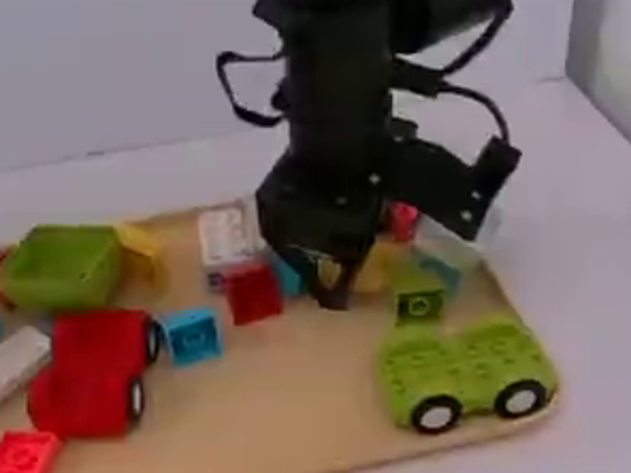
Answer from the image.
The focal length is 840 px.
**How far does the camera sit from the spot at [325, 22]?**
It's 16.3 in away.

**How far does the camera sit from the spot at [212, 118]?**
It's 29.7 in away.

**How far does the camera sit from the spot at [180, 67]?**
It's 28.4 in away.

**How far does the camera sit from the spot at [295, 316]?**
It's 21.5 in away.

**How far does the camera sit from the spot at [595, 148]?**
It's 27.5 in away.

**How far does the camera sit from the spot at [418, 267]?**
It's 20.8 in away.

